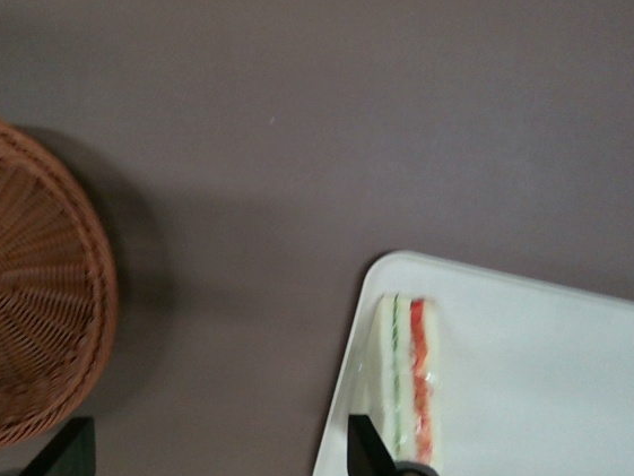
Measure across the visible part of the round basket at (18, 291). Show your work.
True span ≈ 26.2 cm
Edge pixels: (18, 131), (18, 440)
Apparent span = 440 − 131 = 309 px
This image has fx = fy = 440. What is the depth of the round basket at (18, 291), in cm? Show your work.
Distance from the camera = focal length × true span ÷ apparent span = 440 × 26.2 ÷ 309 = 37.3 cm
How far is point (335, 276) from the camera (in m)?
0.401
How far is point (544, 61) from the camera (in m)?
0.365
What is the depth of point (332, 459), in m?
0.425
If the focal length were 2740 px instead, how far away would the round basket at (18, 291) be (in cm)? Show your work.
Distance from the camera = focal length × true span ÷ apparent span = 2740 × 26.2 ÷ 309 = 232.3 cm
